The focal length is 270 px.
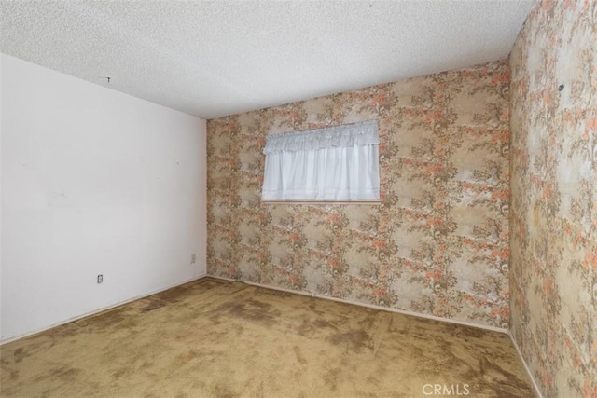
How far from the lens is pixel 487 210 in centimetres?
238

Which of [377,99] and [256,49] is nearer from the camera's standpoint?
[256,49]

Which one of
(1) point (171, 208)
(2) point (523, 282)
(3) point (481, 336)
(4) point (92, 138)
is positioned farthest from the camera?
(1) point (171, 208)

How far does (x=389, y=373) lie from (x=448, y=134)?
82.6 inches

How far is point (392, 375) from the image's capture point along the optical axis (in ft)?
5.84

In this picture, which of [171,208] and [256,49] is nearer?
[256,49]

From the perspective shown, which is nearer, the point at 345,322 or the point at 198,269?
the point at 345,322

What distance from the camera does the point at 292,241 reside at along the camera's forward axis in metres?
3.41

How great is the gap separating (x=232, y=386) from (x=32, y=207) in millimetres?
2378

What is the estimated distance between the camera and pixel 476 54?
2.26 m

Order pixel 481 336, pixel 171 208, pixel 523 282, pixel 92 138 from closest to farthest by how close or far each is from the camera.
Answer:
pixel 523 282 < pixel 481 336 < pixel 92 138 < pixel 171 208

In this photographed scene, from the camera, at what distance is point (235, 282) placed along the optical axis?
3785 mm

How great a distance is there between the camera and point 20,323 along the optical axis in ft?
7.54

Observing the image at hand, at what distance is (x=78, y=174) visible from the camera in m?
2.71

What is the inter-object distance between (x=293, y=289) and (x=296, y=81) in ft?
8.12

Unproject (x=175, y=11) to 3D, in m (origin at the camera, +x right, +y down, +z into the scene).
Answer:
(-0.80, -1.22, 1.72)

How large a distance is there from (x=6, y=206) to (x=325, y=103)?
319 centimetres

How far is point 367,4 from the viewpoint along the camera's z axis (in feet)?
5.45

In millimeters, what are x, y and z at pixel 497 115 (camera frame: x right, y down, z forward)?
(1766, -744, 2350)

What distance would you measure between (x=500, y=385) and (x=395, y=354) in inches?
25.2

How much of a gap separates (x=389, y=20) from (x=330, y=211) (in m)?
1.92

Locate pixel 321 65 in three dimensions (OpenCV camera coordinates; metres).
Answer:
(0.21, -1.23, 2.44)

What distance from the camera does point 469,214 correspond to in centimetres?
245
